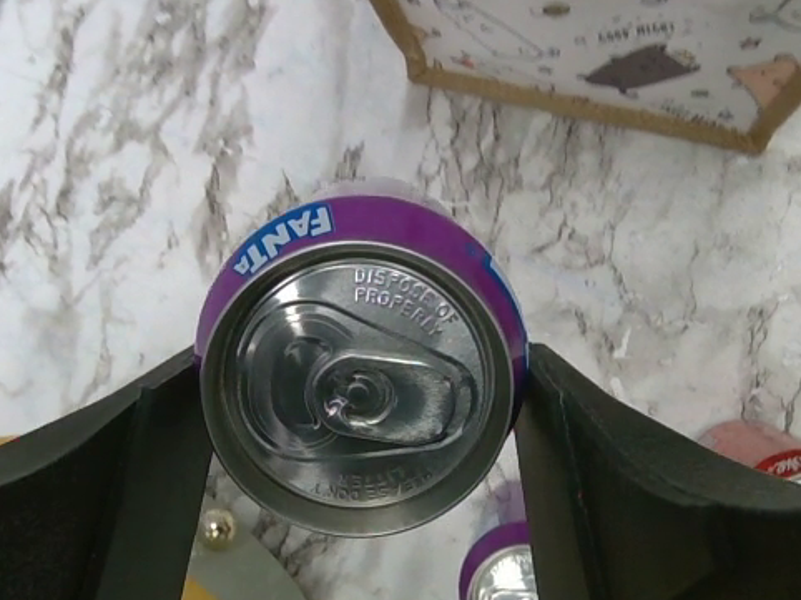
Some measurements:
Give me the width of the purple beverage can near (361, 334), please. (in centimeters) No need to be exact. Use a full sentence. The physical width of the purple beverage can near (361, 334) comes out to 6 centimeters.
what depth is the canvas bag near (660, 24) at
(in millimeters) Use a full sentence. In this image, the depth of the canvas bag near (660, 24) is roughly 283 millimeters.
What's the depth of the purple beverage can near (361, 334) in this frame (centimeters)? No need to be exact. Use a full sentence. Relative to the camera, the purple beverage can near (361, 334) sits at a depth of 11 centimeters.
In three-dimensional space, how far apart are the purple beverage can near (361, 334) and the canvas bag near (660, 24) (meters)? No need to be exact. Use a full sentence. In the real scene, the purple beverage can near (361, 334) and the canvas bag near (660, 24) are separated by 0.24 meters, point to point.
